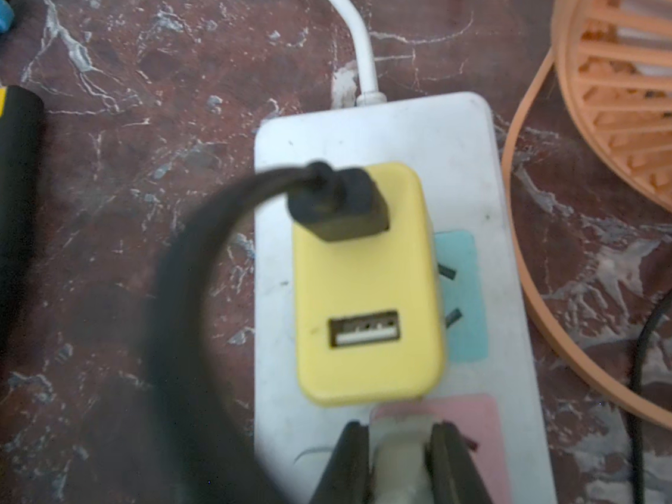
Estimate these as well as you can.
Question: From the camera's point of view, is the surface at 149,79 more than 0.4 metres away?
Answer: No.

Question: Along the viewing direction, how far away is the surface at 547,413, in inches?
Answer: Around 5.0 inches.

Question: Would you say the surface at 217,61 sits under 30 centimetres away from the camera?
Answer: Yes.

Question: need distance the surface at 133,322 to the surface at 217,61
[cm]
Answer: Around 10.7 centimetres.

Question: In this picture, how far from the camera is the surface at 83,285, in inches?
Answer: Around 6.9 inches.

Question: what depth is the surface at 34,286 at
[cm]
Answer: Around 18.1 centimetres.

